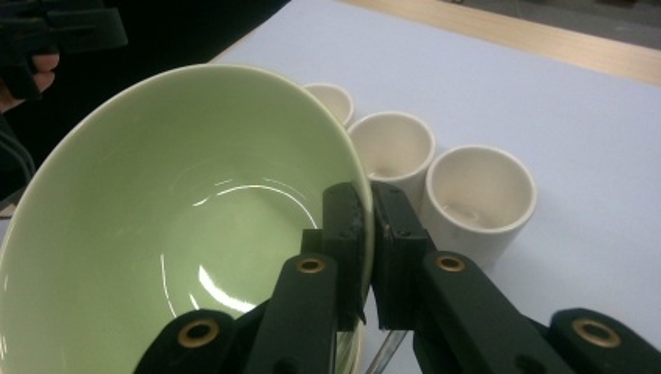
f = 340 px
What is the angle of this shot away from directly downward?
Approx. 36°.
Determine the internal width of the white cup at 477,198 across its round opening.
Approx. 5.6 centimeters.
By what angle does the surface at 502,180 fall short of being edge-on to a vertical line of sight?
Approx. 13°.
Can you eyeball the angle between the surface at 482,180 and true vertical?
Approx. 9°.
